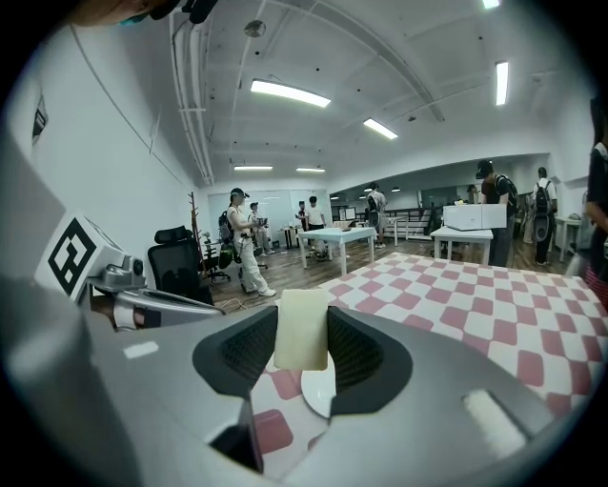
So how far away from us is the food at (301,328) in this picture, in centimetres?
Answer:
Approximately 10 centimetres.
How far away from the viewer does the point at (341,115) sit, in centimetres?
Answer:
287 centimetres or so.
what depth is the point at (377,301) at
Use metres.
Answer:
Somewhere near 0.39 metres.
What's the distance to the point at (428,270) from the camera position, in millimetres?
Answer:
That's 495 millimetres.
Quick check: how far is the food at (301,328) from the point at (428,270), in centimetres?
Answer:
Somewhere around 66 centimetres.
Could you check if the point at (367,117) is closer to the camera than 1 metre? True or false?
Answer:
False.
